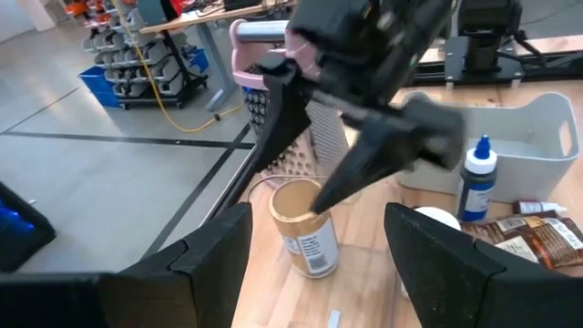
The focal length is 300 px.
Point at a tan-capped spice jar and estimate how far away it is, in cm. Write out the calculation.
Position in the image: (305, 229)
Edge pixels: (283, 237), (332, 219)
Apparent size = √((332 - 283)² + (237 - 219)²) = 52 px
True size ≈ 5.3 cm
Distance = focal length × true size / apparent size = 300 × 5.3 / 52 = 30.6 cm
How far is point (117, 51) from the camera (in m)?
2.665
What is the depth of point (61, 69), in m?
4.483
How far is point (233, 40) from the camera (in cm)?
37.8
